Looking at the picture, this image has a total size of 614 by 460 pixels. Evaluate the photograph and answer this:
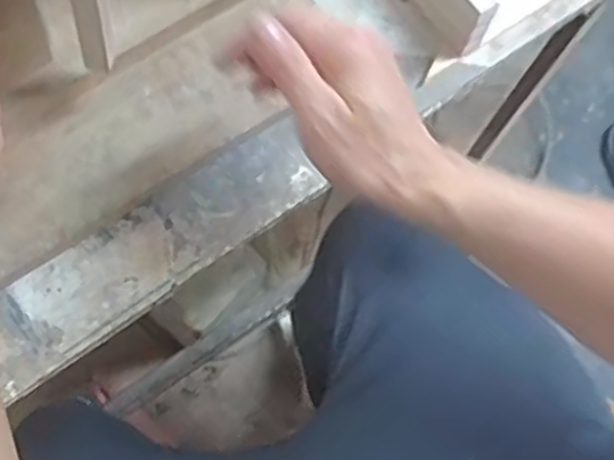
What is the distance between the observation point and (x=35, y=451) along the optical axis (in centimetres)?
60.4

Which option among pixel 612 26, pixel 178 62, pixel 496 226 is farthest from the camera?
pixel 612 26

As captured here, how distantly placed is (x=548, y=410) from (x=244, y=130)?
0.306m

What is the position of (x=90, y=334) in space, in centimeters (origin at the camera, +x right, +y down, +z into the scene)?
(-15.9, 7.6, 53.5)

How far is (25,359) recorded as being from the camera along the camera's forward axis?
52.0 centimetres

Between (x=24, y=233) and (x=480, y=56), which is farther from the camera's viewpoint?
(x=480, y=56)

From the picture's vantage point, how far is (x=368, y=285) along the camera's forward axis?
625 millimetres

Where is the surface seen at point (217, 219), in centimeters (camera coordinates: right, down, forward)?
(-7.0, -0.8, 58.1)

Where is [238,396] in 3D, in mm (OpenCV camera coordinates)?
(-107, 260, 1162)

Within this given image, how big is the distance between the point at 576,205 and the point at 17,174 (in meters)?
0.378

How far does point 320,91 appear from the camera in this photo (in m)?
0.420

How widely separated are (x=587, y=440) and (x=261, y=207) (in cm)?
28.5

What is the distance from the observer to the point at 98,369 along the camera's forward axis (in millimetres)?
1139

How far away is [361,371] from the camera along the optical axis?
1.979ft

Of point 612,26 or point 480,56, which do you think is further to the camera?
point 612,26

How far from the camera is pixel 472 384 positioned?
592 millimetres

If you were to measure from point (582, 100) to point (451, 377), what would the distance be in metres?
1.026

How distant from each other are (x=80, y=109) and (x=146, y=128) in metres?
0.054

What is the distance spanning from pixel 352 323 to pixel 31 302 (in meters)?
0.255

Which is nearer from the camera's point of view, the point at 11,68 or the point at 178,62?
the point at 11,68

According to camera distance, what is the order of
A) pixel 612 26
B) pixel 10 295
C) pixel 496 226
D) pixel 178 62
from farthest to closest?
1. pixel 612 26
2. pixel 178 62
3. pixel 10 295
4. pixel 496 226

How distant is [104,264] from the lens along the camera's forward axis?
557 mm

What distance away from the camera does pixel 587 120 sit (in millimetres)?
1467
